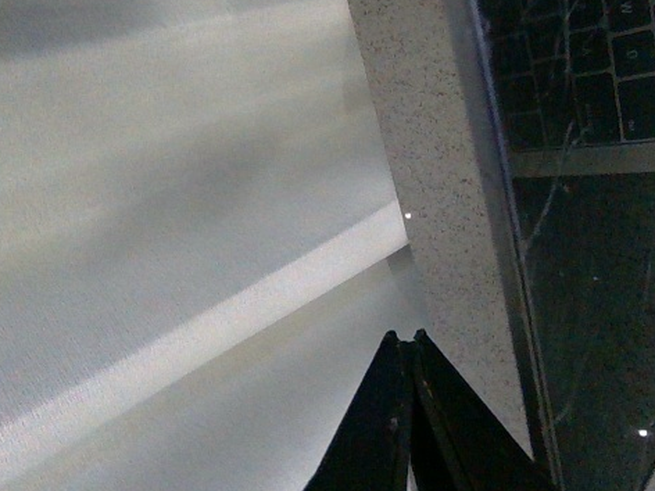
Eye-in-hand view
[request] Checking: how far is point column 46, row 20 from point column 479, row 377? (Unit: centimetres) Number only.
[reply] 35.0
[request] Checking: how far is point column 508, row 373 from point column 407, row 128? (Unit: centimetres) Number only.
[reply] 18.3
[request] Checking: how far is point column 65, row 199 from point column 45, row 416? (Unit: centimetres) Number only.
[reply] 11.0
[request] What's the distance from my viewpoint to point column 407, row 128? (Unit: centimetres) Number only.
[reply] 36.7
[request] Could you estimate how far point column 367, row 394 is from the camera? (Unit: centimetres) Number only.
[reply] 8.0
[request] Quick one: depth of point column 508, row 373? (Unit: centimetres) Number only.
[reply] 38.2
